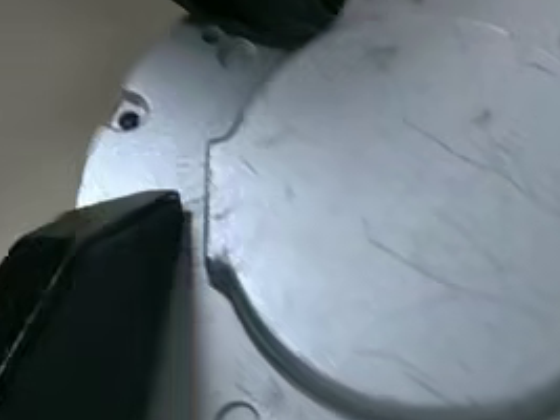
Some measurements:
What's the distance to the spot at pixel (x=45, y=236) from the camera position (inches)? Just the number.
3.2

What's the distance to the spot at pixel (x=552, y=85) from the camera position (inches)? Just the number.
4.1

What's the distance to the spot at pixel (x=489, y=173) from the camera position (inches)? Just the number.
3.9

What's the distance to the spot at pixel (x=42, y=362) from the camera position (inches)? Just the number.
2.7

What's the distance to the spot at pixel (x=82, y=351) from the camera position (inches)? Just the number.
3.0

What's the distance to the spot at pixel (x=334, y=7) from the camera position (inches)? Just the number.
4.5

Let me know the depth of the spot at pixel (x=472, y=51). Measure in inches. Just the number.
4.2

